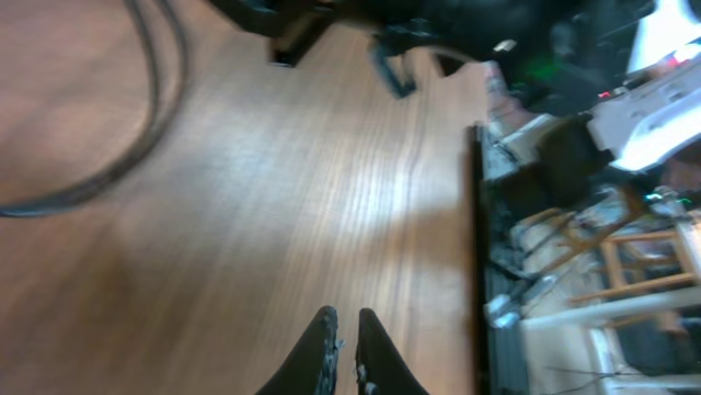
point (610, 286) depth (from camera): 89.4 inches.
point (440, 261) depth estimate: 15.1 inches.
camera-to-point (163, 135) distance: 10.1 inches.
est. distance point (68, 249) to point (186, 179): 3.2 inches.
